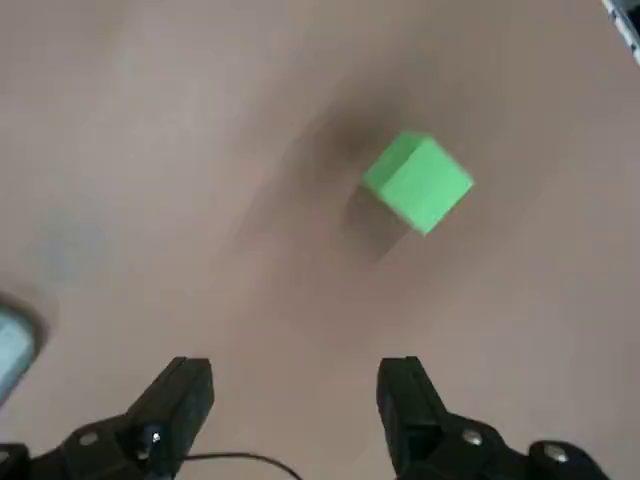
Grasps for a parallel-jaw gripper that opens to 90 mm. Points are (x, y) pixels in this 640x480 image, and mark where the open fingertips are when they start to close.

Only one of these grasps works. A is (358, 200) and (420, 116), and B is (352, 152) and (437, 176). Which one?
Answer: A

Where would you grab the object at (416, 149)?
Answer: [[389, 217], [441, 144]]

